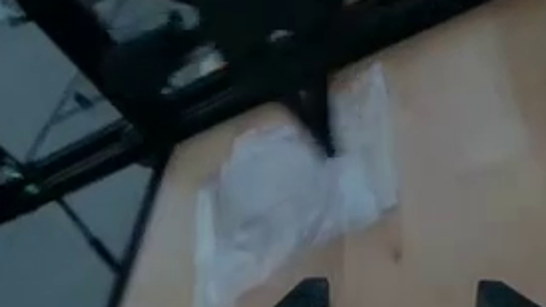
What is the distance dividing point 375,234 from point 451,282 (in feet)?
0.241

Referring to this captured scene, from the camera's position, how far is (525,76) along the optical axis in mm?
436

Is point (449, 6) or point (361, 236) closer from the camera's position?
point (361, 236)

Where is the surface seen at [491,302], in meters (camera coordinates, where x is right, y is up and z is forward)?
(0.032, -0.022, 0.091)

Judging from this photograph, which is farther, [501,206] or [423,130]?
[423,130]

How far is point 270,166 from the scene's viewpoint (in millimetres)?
539

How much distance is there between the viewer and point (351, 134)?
50.6 centimetres

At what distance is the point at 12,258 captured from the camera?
7.863 feet

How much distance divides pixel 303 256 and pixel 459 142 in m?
0.130

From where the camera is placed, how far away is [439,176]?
16.38 inches

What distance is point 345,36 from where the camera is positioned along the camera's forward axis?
0.573 m

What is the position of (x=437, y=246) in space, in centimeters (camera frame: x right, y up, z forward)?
(9.8, -5.5, 37.5)

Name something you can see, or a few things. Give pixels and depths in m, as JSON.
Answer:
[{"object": "bag", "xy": [268, 218], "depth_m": 0.491}]

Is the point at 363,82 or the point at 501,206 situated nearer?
the point at 501,206

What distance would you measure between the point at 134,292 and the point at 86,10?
0.251 m

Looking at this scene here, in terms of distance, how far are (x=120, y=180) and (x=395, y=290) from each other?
391 mm

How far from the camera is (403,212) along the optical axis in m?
0.410

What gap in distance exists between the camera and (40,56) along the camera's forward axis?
4.054 metres
